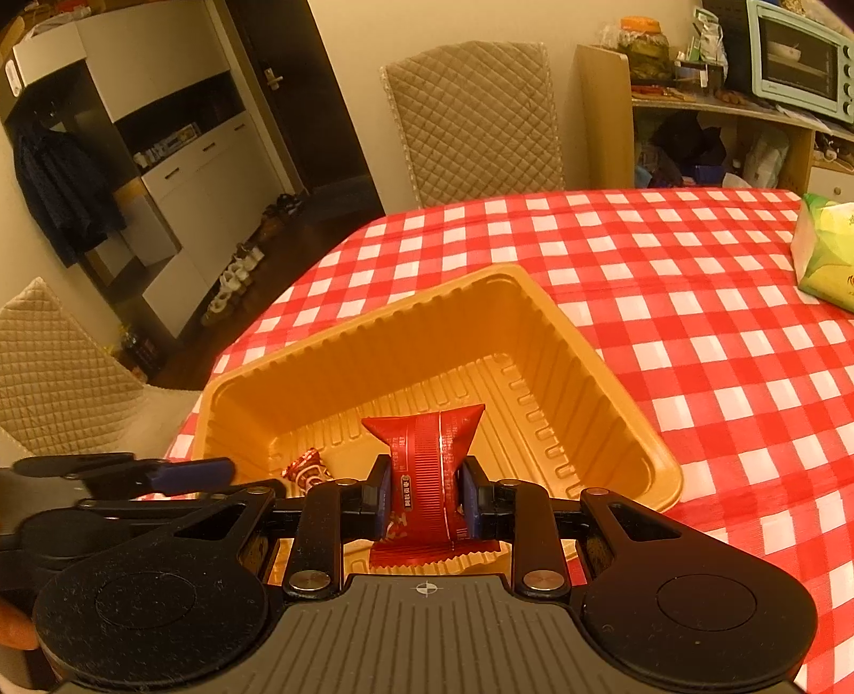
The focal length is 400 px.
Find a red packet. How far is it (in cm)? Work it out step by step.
Position in the image: (428, 444)
Edge pixels: (419, 414), (434, 561)
Apparent size = sqrt((434 - 419)**2 + (561 - 414)**2) = 148 px
Real size ~ 5.0 cm
Distance from the camera = focal length * real size / apparent size = 400 * 5.0 / 148 = 13.5 cm
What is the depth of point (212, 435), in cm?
26.6
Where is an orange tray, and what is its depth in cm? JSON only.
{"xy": [484, 336], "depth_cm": 31.8}
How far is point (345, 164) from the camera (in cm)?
272.2
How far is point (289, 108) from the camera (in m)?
2.412
